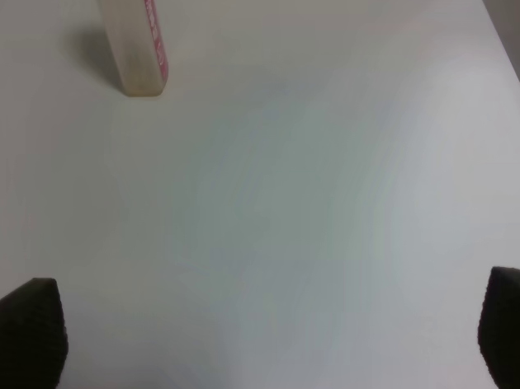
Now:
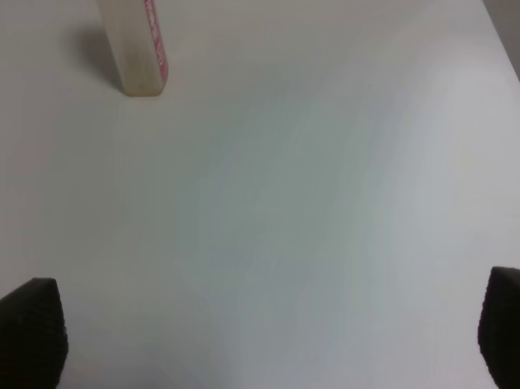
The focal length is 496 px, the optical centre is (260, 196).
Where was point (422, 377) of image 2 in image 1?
[421, 378]
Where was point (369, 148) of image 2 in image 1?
[369, 148]
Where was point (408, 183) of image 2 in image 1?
[408, 183]
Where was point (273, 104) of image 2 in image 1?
[273, 104]
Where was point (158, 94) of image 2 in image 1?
[158, 94]
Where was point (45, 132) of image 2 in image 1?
[45, 132]
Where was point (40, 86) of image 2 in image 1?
[41, 86]
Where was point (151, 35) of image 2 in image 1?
[151, 36]
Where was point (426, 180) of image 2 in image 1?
[426, 180]
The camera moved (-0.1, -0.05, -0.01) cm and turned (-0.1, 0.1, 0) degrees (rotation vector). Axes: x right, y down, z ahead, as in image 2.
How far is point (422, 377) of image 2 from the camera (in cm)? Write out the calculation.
In image 1: (421, 378)
Lens distortion: small
Without the rotation = (421, 378) rotated by (0.1, -0.1, 0) degrees = (420, 377)
Shift in x = 420 - 422 = -2 px, too small to triangulate
Depth by eye ≈ 32.3 cm
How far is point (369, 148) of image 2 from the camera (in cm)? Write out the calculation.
In image 1: (369, 148)
Lens distortion: small
Without the rotation = (369, 148) rotated by (0.1, -0.1, 0) degrees = (368, 147)
Shift in x = 368 - 369 = -1 px, too small to triangulate
Depth by eye ≈ 45.1 cm
